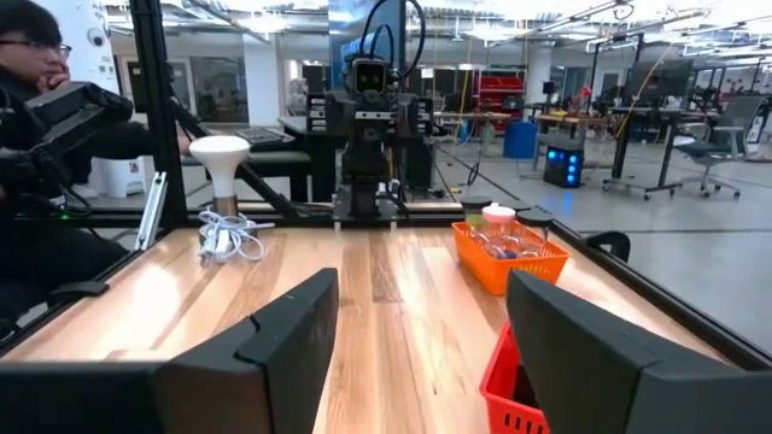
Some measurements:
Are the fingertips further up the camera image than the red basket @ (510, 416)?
yes
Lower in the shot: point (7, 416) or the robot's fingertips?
point (7, 416)
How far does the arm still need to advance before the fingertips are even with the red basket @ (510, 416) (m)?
0.104
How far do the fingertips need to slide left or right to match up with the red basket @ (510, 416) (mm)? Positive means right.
73
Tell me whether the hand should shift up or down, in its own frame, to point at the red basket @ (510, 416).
down
